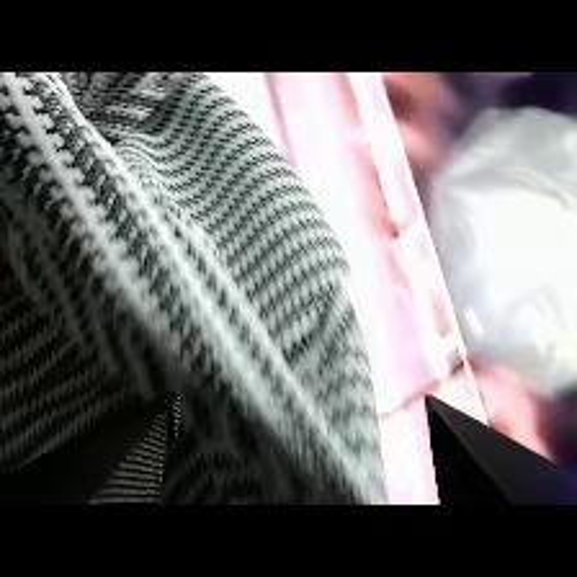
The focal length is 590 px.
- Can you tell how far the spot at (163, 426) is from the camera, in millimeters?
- 154 millimeters
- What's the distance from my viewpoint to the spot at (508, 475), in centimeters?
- 11.5 centimeters
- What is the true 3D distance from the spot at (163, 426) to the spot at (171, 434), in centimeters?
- 0.9 centimeters
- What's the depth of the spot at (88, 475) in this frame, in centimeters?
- 11.5 centimeters
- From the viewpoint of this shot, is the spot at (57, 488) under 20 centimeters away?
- yes
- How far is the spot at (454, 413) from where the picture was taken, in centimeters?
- 15.0 centimeters
